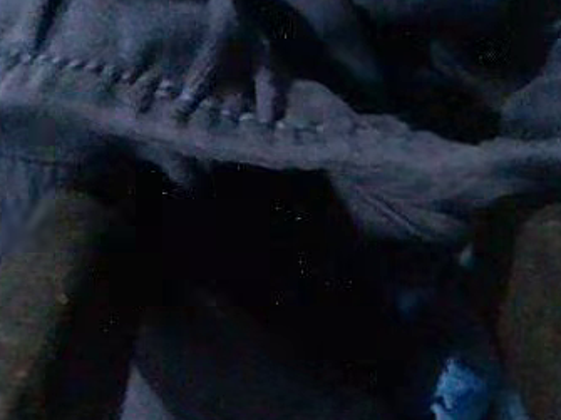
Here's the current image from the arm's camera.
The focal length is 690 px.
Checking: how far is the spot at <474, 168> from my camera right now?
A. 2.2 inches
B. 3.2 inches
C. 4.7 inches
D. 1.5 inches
B
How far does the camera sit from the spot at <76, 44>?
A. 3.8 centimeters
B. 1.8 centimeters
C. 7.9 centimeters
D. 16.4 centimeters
C
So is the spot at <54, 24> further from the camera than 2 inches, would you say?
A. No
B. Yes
B
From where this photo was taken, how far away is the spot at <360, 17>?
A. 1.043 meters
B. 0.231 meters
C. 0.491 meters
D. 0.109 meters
D
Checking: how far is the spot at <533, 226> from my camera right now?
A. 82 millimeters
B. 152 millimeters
A
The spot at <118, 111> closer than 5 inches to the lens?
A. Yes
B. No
A
